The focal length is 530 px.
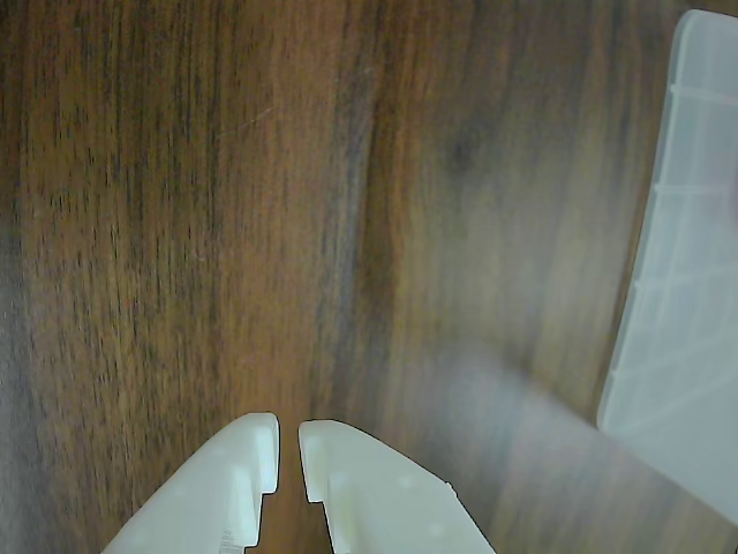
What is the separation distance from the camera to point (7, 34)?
11.7cm

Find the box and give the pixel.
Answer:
(692,289)
